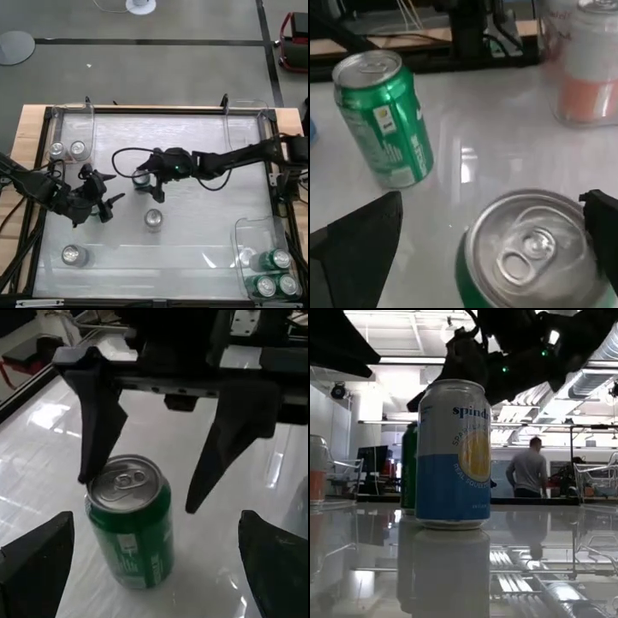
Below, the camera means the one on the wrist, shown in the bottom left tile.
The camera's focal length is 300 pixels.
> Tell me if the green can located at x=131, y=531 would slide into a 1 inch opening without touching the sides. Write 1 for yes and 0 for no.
0
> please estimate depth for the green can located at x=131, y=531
Its depth is about 199 millimetres.
